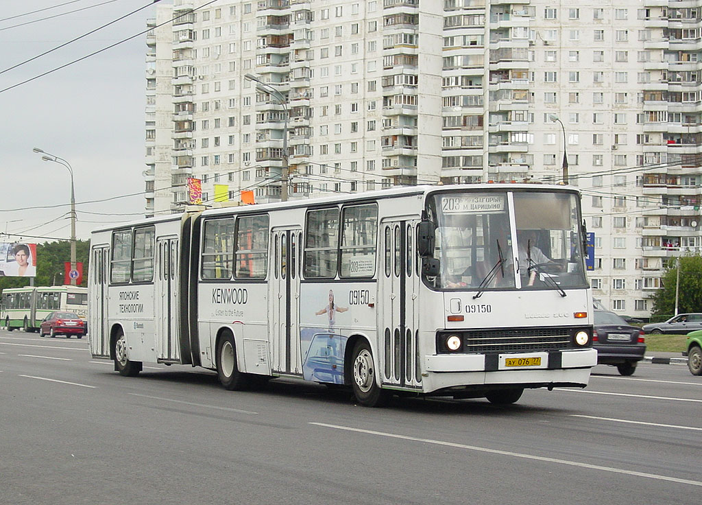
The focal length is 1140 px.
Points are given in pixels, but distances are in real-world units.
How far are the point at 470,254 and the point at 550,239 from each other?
112cm

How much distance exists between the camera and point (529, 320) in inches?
566

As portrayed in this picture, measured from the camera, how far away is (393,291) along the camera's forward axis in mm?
15148

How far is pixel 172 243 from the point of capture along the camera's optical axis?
2180 cm

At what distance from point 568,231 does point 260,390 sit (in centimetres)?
697

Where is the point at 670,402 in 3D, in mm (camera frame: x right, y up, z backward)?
(4555, -2134, -16281)

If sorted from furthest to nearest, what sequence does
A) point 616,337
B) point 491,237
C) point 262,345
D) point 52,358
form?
1. point 52,358
2. point 616,337
3. point 262,345
4. point 491,237

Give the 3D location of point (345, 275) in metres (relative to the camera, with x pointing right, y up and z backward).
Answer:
(-0.08, -0.33, -16.36)

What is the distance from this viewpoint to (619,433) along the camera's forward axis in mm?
12281

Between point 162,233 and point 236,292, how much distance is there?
352cm

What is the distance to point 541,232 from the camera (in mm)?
14688

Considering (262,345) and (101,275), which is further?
(101,275)

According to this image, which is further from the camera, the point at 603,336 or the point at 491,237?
the point at 603,336

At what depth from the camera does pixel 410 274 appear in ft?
48.5

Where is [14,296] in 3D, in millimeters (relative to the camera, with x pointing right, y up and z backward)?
(-21934, -2884, -74562)

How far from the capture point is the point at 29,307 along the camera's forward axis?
72.3m

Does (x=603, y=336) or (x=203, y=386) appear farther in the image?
(x=603, y=336)

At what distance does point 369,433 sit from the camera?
1233 cm

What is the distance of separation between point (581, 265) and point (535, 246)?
0.78m

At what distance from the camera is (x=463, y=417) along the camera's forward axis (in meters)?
14.3

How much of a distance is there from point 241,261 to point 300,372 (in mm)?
2855

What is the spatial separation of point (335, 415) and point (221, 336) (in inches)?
224

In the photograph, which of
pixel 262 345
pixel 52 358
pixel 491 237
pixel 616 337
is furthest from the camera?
pixel 52 358
